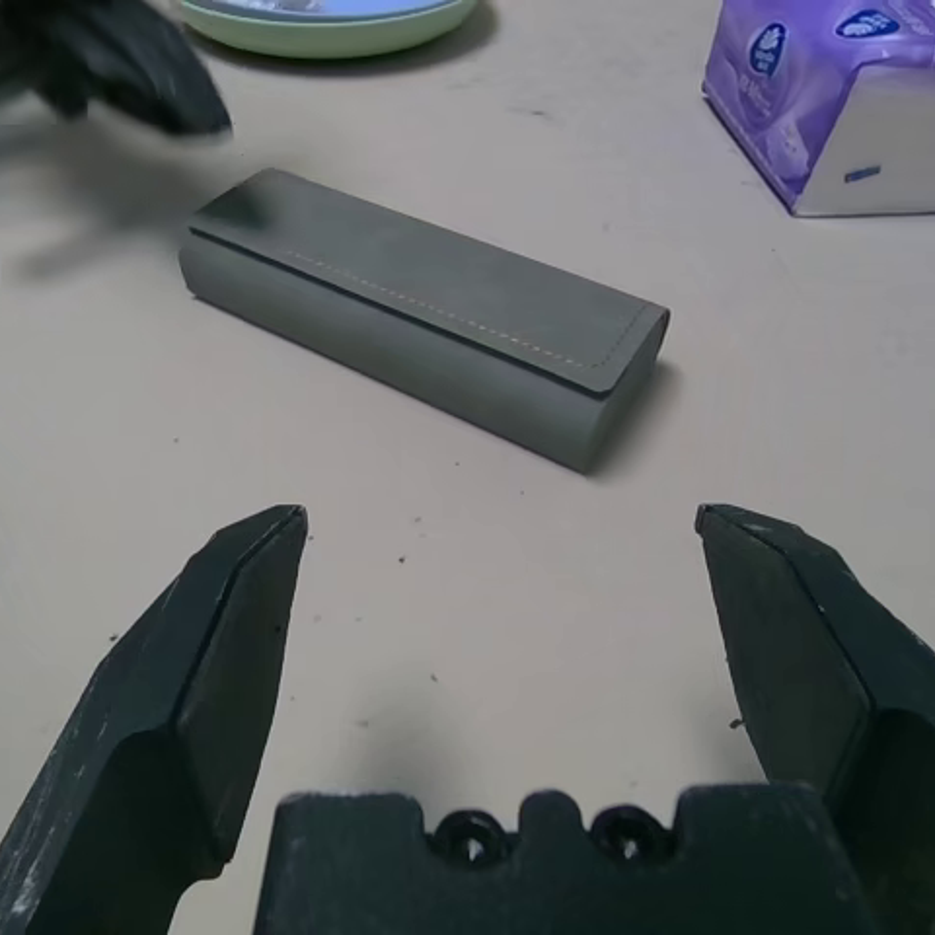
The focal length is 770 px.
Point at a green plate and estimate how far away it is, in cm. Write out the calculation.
Location: (267, 37)
Edges: (193, 29), (452, 29)
Size in the image = 452 - 193 = 259 px
Physical size: about 14.0 cm
Depth = focal length * physical size / size in the image = 770 * 14.0 / 259 = 41.6 cm
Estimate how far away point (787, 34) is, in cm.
31.0
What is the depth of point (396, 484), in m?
0.209
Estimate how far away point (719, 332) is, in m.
0.262
